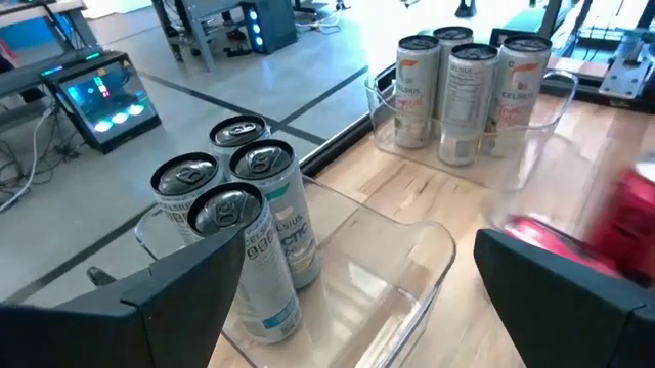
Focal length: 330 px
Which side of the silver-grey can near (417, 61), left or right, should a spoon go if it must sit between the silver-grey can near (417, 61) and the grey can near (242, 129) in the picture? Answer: left
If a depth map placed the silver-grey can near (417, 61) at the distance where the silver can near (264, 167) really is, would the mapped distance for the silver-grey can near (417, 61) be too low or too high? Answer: too low
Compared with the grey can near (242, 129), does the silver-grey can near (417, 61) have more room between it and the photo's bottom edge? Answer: yes
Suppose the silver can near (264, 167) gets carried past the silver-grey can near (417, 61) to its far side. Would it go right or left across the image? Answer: right
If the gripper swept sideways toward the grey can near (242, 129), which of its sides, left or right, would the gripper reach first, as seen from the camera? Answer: right
